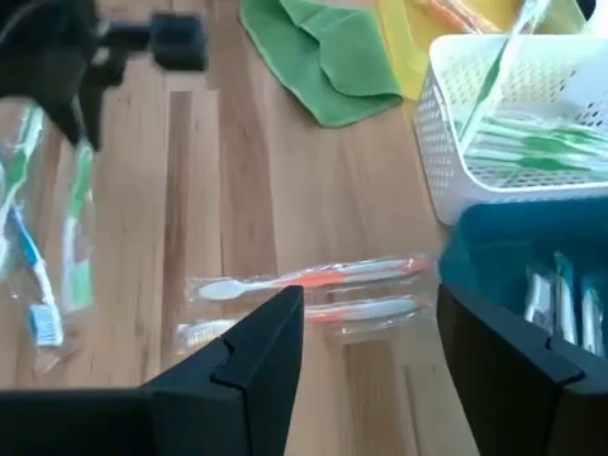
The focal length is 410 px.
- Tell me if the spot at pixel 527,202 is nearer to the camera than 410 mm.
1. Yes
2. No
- 1
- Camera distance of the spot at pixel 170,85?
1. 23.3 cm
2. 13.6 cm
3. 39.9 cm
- 3
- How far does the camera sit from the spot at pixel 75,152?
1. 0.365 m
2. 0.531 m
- 1
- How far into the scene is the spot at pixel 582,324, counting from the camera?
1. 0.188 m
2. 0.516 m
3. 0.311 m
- 3
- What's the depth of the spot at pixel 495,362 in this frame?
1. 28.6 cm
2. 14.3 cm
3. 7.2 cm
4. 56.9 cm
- 3
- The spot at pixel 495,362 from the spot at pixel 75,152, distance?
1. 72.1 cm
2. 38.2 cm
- 2
